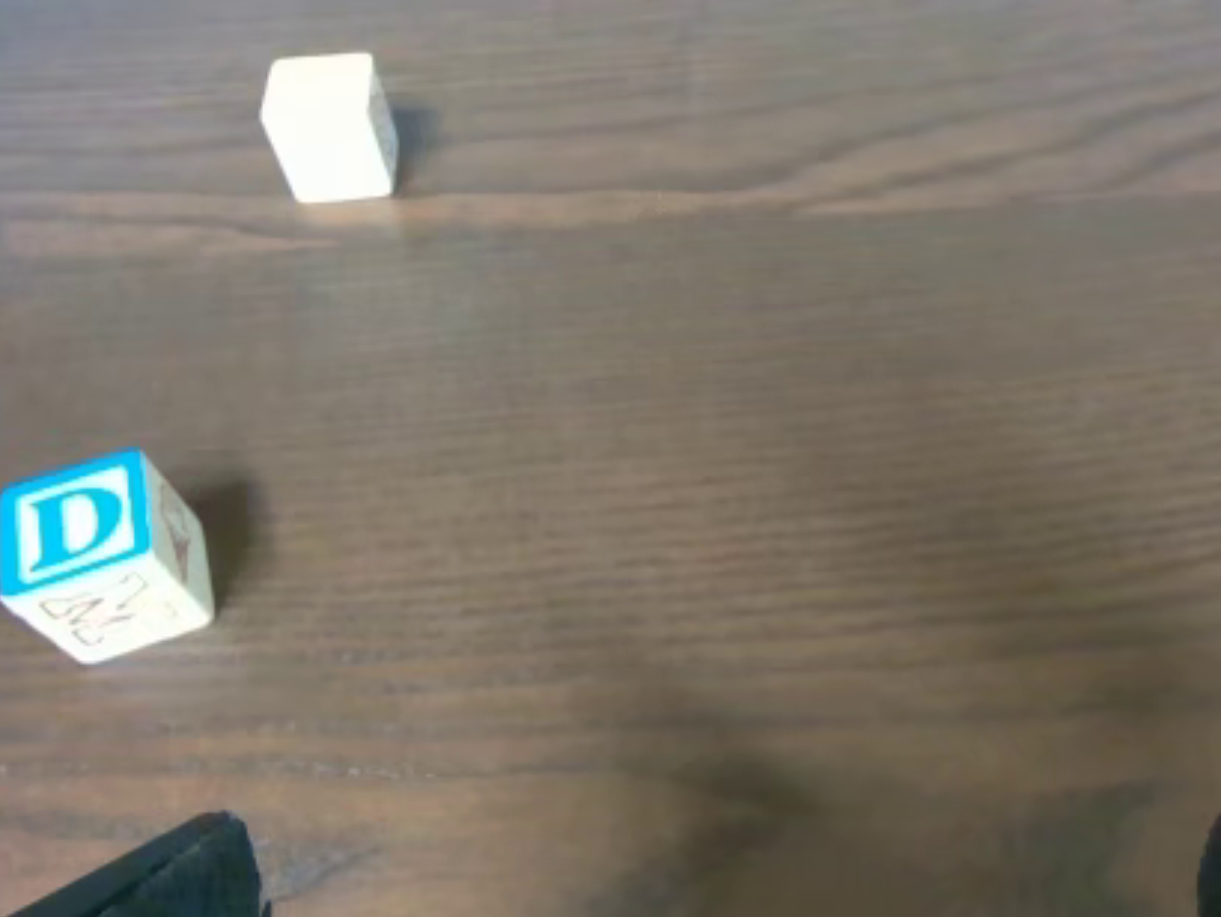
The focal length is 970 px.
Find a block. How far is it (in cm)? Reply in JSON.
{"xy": [105, 582], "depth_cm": 19.4}
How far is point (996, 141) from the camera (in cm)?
31.1
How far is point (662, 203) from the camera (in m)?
0.294
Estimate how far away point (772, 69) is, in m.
0.333
